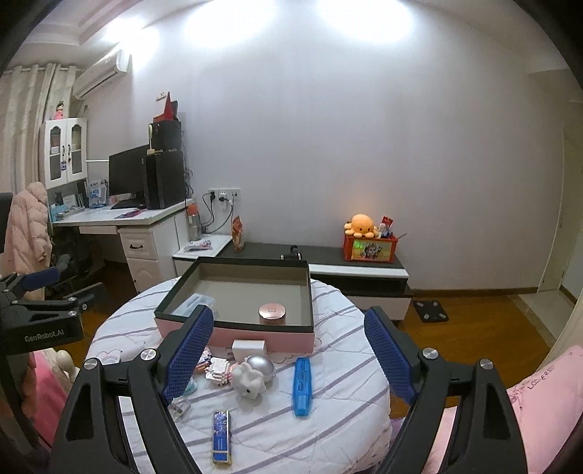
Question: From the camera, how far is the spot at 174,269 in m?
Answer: 1.36

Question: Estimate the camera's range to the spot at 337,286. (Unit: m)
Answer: 1.28

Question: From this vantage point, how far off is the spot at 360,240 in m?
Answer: 1.31

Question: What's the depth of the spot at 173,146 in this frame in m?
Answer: 1.26

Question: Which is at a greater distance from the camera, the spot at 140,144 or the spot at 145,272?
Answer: spot at 140,144

